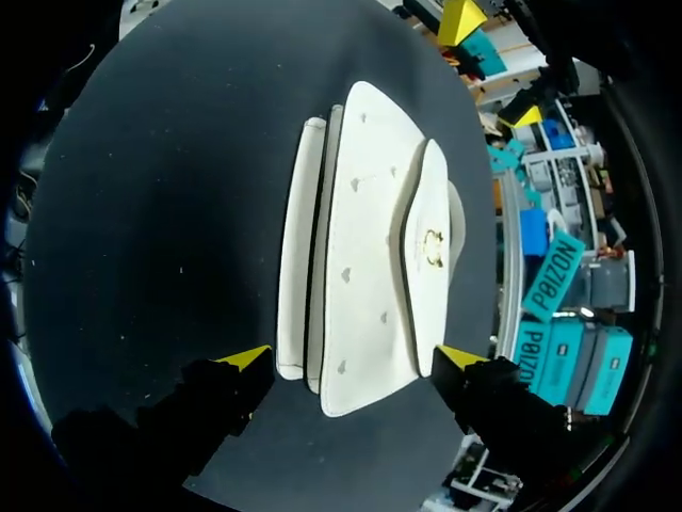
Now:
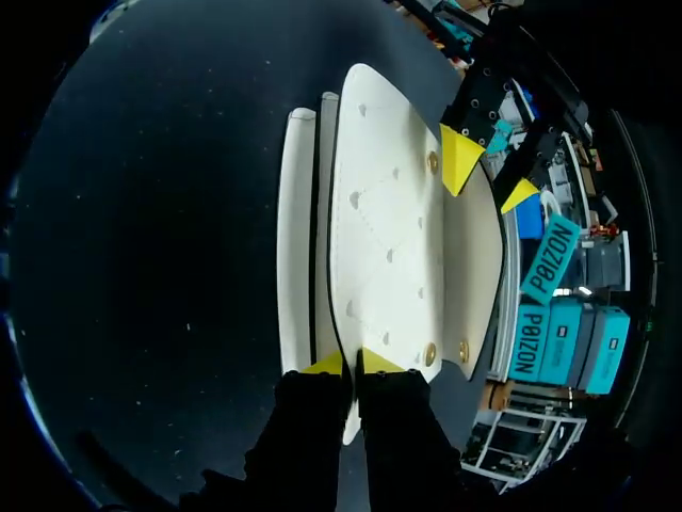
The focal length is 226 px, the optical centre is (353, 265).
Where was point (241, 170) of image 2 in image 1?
[260, 159]
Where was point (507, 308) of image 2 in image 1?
[508, 324]
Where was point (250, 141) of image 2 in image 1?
[270, 137]
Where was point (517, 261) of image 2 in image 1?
[519, 277]
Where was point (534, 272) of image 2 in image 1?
[536, 289]
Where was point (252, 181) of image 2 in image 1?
[268, 170]
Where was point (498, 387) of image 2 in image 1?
hidden
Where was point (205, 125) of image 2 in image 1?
[233, 121]
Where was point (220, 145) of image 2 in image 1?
[244, 138]
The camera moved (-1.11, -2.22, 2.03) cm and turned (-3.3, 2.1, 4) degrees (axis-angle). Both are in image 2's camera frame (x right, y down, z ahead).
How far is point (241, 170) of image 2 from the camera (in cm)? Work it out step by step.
Same point in image 1: (260, 159)
Lens distortion: too large to triangulate
Depth by eye ≈ 10.9 cm
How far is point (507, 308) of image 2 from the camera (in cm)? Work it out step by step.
Same point in image 1: (508, 324)
Lens distortion: too large to triangulate
Depth by eye ≈ 76.7 cm
